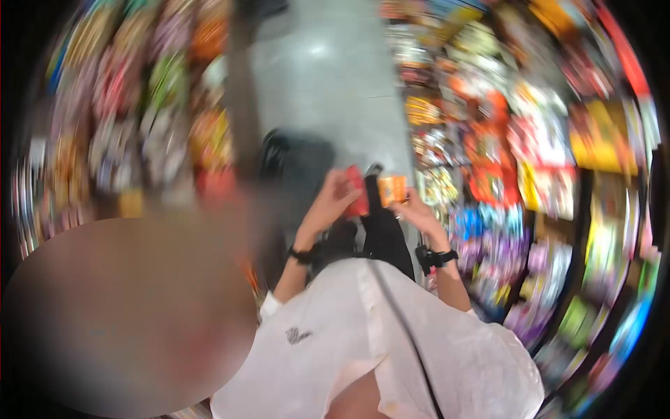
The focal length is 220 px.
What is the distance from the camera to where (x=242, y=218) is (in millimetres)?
912

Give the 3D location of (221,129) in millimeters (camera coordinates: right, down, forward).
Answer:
(-536, -319, 845)

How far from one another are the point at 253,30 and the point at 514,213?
3008mm

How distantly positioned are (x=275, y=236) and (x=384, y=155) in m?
0.896

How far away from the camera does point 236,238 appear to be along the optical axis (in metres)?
0.877

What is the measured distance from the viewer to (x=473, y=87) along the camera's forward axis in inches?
26.82

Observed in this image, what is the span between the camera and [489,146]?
0.665 meters

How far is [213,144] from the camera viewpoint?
2.696 feet

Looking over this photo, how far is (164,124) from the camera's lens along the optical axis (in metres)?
0.589

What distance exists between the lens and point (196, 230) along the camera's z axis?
73.2 centimetres

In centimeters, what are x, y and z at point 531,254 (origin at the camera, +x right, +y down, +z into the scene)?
(82.6, 23.8, 61.6)

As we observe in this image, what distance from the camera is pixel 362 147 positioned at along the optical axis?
140.8 centimetres

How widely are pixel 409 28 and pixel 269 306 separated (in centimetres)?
165.2

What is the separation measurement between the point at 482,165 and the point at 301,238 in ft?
2.827

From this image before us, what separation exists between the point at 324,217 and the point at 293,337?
25.9 centimetres

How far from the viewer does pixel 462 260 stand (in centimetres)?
106.1

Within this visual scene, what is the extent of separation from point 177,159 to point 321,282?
28.29 inches

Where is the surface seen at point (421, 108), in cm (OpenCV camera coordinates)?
(56.4, -60.9, 128.5)
